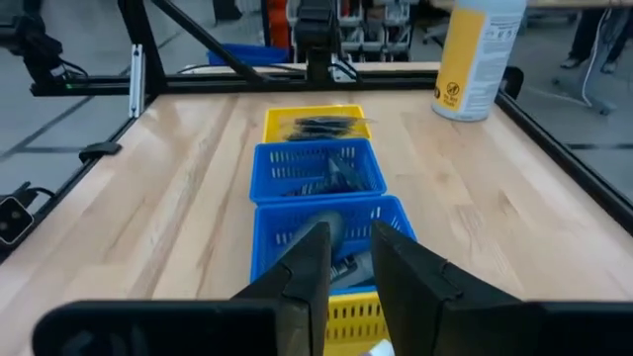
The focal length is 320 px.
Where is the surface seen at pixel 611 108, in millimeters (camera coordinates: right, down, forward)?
(2212, -538, 2383)

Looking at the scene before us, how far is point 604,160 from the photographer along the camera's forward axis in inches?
75.23

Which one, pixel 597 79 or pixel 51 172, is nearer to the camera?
pixel 51 172

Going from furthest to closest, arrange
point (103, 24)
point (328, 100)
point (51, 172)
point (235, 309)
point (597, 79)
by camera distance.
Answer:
point (103, 24) → point (597, 79) → point (51, 172) → point (328, 100) → point (235, 309)

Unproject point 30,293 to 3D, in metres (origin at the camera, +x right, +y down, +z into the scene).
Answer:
(-0.291, 0.115, 0.320)

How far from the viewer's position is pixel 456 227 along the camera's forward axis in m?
0.383

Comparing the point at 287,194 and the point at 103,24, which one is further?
the point at 103,24

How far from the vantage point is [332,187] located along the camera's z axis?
367mm

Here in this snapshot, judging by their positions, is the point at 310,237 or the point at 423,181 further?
the point at 423,181

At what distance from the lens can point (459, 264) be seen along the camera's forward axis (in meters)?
0.341

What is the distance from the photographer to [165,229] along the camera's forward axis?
387mm

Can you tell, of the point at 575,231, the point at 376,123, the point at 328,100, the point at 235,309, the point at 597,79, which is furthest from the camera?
the point at 597,79

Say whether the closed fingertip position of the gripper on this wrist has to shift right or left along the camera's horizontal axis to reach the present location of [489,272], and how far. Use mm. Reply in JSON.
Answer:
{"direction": "right", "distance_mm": 168}

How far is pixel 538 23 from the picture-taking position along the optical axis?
4.414 metres

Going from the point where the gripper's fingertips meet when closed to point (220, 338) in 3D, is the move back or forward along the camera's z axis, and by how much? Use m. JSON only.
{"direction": "back", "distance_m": 0.074}

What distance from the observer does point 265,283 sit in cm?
6.4

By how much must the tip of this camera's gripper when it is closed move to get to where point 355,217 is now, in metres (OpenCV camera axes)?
(0.031, 0.022, 0.242)

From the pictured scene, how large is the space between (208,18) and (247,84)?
4.230m

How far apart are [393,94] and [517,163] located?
30.1 centimetres

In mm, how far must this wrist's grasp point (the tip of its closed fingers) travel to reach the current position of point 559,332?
76

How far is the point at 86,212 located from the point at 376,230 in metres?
0.450

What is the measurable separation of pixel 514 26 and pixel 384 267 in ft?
1.850

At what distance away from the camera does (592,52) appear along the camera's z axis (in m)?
2.537

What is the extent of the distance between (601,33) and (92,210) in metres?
3.294

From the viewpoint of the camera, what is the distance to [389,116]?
613mm

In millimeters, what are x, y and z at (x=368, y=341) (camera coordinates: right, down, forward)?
(44, 140, 275)

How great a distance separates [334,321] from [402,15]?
2225mm
